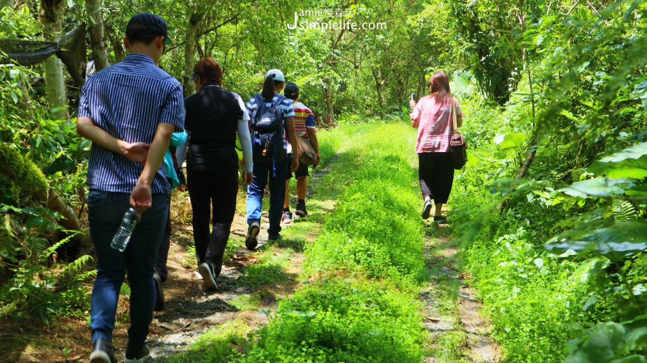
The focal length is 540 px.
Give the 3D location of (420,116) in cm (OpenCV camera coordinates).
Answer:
(147, -99, 819)

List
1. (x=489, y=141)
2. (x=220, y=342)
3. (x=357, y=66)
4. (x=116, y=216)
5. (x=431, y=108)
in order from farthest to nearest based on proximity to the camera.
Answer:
(x=357, y=66), (x=489, y=141), (x=431, y=108), (x=220, y=342), (x=116, y=216)

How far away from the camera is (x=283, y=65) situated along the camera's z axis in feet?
47.1

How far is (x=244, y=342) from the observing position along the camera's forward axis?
12.8 feet

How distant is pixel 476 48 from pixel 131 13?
10.5 m

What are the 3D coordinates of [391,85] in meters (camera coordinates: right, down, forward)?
(5.17, -7.31, 40.97)

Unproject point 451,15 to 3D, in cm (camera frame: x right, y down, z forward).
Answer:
(385, -499, 1628)

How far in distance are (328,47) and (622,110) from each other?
2228 cm

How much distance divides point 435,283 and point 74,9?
651 centimetres

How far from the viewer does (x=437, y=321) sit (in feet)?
15.2

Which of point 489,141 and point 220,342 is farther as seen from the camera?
point 489,141

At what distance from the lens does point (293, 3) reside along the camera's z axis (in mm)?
10242

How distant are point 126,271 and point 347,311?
5.12 feet

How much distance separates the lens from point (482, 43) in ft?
52.3

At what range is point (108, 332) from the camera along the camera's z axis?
9.93 feet

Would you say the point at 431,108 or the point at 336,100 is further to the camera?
the point at 336,100

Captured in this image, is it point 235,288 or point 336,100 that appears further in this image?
point 336,100

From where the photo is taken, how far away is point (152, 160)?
10.3ft

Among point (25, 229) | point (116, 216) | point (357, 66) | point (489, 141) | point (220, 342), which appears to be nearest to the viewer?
point (116, 216)

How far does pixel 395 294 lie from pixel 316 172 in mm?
10036

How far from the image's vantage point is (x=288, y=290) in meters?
5.36

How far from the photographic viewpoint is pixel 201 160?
5098 millimetres

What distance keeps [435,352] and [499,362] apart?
1.46ft
